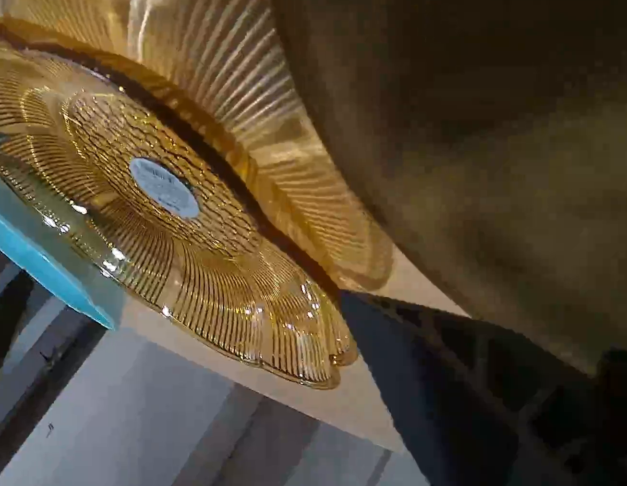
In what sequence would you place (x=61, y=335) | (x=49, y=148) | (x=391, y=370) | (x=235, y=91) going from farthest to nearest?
(x=61, y=335), (x=49, y=148), (x=235, y=91), (x=391, y=370)

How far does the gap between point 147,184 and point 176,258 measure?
0.060m

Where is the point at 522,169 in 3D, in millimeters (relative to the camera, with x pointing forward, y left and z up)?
(106, -45, 15)

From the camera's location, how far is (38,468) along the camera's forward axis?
2.722 metres

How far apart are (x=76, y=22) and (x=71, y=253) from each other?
163mm

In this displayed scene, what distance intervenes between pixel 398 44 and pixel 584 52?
3.4cm

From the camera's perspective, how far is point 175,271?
26.1cm

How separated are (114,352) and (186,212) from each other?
3.353 metres

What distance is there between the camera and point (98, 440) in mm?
2277

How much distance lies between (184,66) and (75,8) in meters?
0.047

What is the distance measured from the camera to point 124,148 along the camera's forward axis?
18.6cm

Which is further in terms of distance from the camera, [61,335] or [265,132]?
[61,335]

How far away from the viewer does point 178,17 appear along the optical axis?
118mm

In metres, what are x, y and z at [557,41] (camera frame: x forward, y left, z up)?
(0.080, -0.043, 0.033)

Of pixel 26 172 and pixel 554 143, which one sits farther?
pixel 26 172

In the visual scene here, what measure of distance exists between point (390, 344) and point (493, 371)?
0.021 meters

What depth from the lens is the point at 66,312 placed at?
3672 millimetres

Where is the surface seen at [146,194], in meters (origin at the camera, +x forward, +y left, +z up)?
(0.219, 0.080, 0.022)

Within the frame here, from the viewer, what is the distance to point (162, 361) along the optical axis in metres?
2.442

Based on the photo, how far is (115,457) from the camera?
2116mm

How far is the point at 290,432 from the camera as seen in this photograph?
77.54 inches

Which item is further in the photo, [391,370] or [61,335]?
[61,335]

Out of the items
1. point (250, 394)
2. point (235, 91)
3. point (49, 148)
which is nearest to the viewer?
point (235, 91)
